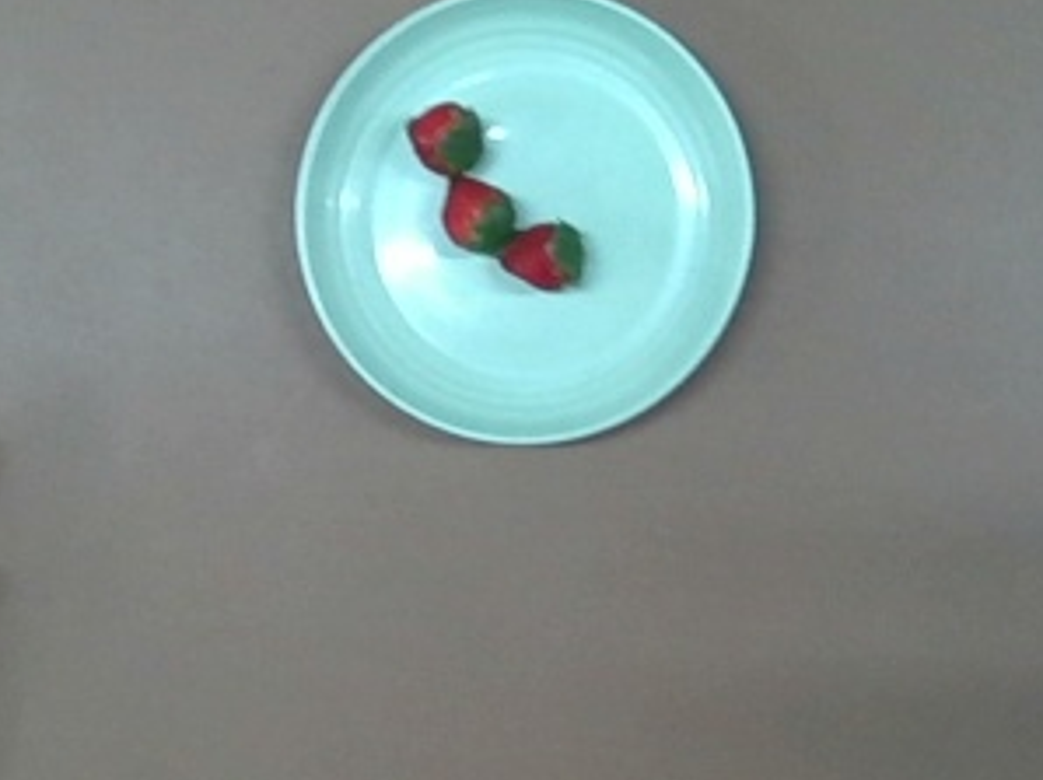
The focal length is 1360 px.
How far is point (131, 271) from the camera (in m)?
0.626
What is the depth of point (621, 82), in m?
0.602
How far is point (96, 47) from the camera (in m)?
0.619
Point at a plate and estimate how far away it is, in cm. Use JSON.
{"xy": [638, 351], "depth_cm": 60.3}
